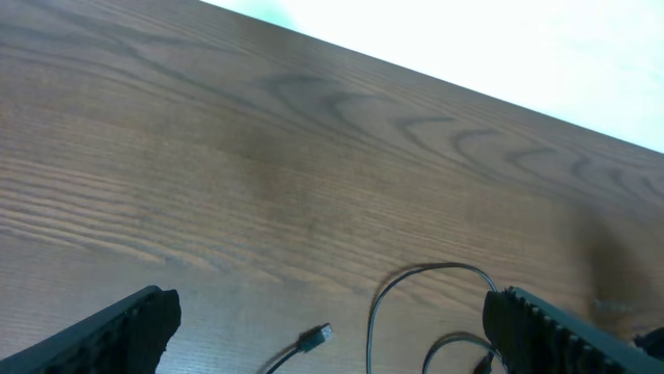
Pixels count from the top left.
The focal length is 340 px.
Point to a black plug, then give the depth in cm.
x=315, y=336, 38.8 cm
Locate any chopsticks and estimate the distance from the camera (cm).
Chopsticks not found
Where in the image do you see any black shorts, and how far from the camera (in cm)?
Not in view
